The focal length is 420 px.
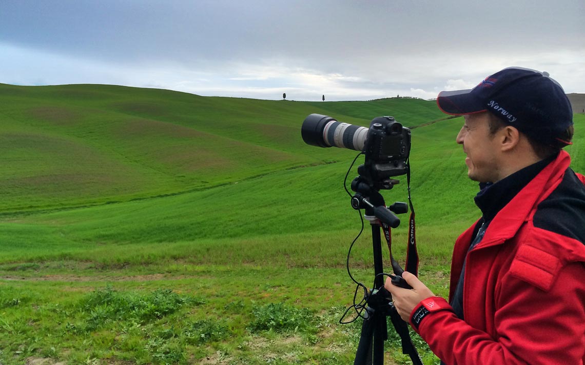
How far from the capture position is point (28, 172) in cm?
3184

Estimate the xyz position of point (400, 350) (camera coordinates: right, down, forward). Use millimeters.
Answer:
(990, 1553, 3855)

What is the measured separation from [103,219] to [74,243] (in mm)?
4604

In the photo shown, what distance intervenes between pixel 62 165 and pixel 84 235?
21142mm

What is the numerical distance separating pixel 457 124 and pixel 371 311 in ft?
223

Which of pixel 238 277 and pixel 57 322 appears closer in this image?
pixel 57 322

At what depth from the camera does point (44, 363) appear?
3855mm

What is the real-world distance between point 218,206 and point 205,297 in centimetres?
1356

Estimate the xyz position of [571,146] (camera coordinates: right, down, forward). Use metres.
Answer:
(14.47, -1.85, 21.72)

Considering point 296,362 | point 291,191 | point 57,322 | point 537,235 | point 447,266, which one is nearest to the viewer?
point 537,235

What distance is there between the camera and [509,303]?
1.39 m

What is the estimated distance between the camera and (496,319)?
57.4 inches

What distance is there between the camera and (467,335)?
154 centimetres

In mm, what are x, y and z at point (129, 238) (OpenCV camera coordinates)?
(-6211, 2116, 15906)

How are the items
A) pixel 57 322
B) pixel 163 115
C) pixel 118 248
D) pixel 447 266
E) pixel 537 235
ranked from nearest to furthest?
pixel 537 235 → pixel 57 322 → pixel 447 266 → pixel 118 248 → pixel 163 115

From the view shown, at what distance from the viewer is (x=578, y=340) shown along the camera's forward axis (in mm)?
1330

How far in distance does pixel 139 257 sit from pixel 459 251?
33.9ft

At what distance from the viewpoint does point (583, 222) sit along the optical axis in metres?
1.46

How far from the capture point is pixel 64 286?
812 centimetres

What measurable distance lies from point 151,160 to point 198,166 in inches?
207

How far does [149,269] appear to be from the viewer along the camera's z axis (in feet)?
33.4

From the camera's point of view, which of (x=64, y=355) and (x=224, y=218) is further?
(x=224, y=218)

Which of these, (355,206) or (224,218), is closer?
(355,206)
